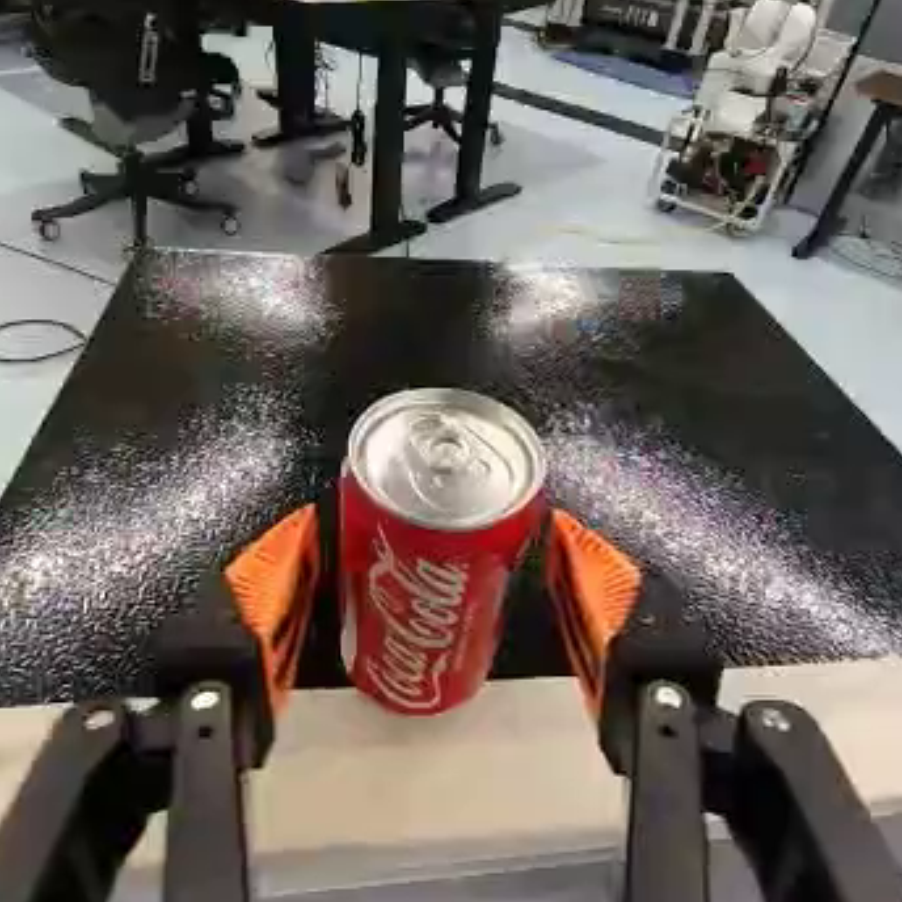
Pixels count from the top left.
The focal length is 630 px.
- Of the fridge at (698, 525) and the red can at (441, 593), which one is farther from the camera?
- The fridge, I'd say.
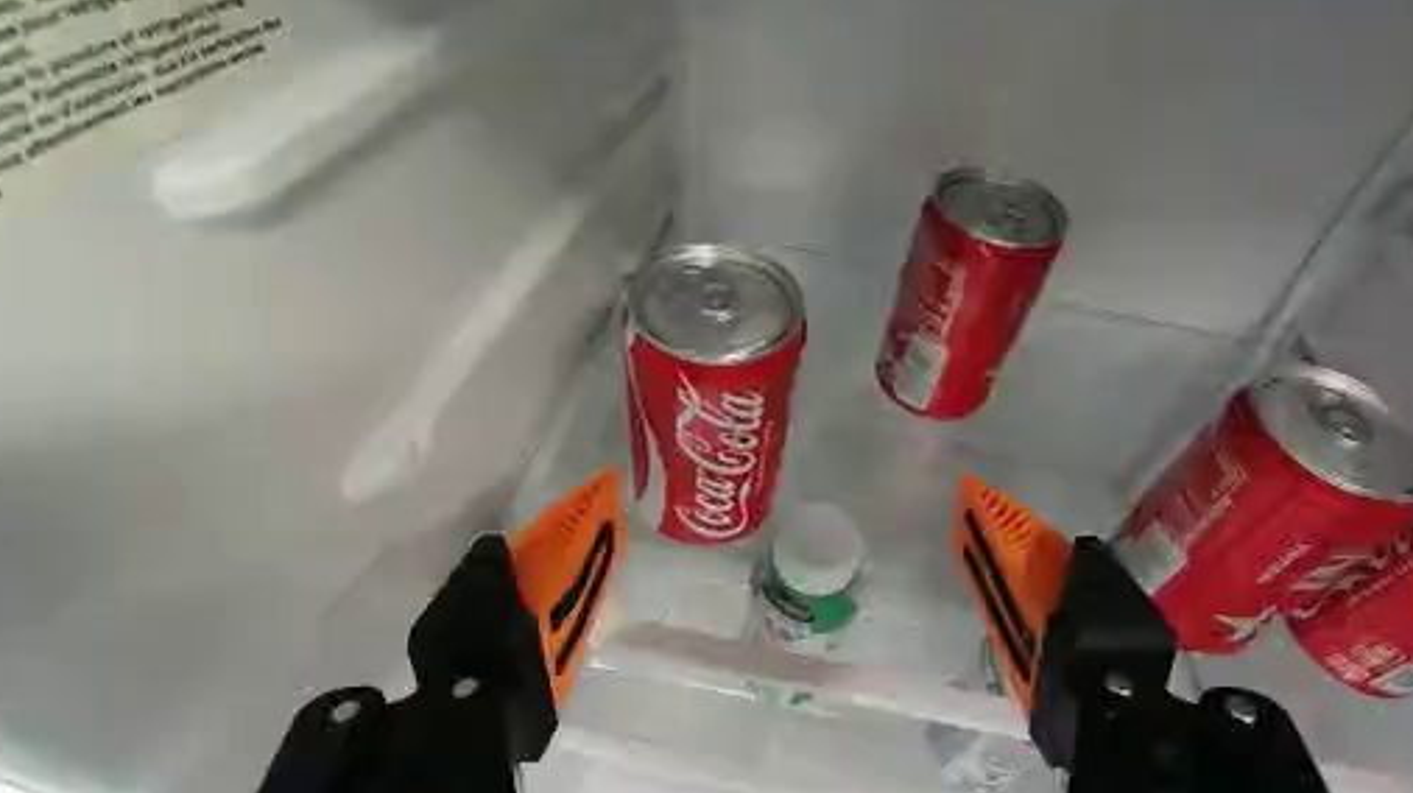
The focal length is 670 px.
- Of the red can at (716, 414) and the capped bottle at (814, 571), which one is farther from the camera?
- The capped bottle, I'd say.
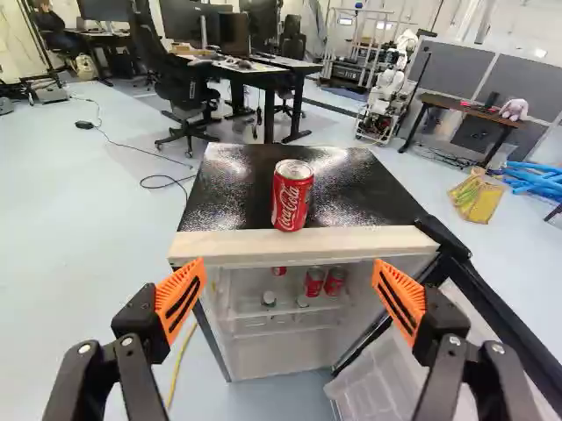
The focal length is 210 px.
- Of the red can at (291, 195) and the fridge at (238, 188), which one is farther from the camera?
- The fridge, I'd say.
